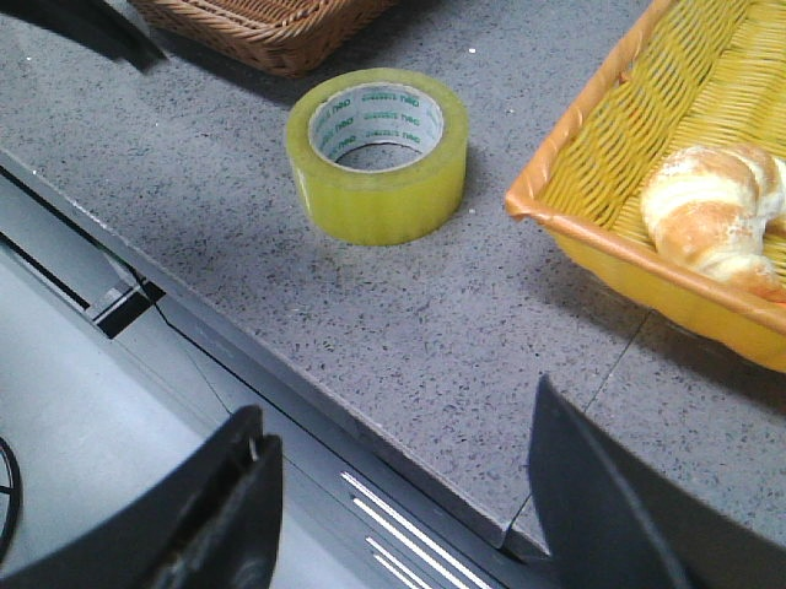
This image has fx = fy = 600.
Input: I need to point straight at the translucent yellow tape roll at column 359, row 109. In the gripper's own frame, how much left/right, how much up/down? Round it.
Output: 3 centimetres left, then 4 centimetres up
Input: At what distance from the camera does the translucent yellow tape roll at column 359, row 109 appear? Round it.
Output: 40 centimetres
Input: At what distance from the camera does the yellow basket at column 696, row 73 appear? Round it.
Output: 42 centimetres
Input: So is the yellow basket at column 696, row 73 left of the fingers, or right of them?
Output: right
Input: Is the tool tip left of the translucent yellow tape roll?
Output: nope
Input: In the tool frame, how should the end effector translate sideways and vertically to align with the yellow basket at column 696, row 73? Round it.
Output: 21 centimetres right, then 6 centimetres up
